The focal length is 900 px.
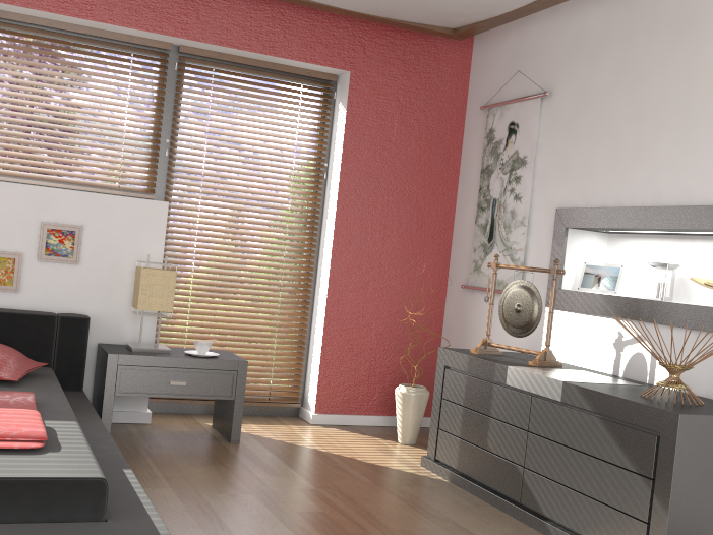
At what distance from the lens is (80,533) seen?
243cm

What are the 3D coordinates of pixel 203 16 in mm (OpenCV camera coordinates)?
(-841, -1382, 4995)

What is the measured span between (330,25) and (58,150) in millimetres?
1694

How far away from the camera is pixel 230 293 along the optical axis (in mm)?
5294

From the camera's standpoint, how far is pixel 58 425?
3171 millimetres

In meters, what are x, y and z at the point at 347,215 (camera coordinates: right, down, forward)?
(-0.05, -0.31, 5.38)

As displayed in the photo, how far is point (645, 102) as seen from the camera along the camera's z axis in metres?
4.10

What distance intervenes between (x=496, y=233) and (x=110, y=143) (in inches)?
88.0

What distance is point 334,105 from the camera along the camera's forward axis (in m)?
5.53

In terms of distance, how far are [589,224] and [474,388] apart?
99cm

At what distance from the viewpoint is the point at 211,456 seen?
4.28 metres

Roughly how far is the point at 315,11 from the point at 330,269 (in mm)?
1496

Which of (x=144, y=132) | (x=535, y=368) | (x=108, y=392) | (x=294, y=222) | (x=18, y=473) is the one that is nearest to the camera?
(x=18, y=473)

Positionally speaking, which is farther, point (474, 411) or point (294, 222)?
point (294, 222)

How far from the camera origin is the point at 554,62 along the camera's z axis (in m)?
4.80

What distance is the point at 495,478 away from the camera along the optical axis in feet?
12.9

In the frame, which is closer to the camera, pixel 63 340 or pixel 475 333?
pixel 63 340

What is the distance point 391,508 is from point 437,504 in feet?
0.78

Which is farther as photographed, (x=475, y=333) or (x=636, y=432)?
(x=475, y=333)

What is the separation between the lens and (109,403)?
436 cm

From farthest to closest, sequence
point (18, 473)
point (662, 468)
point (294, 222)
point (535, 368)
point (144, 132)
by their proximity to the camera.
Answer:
1. point (294, 222)
2. point (144, 132)
3. point (535, 368)
4. point (662, 468)
5. point (18, 473)

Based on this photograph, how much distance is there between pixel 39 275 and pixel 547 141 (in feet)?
8.98

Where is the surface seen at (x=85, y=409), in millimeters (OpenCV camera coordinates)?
(-1236, 649, 4129)
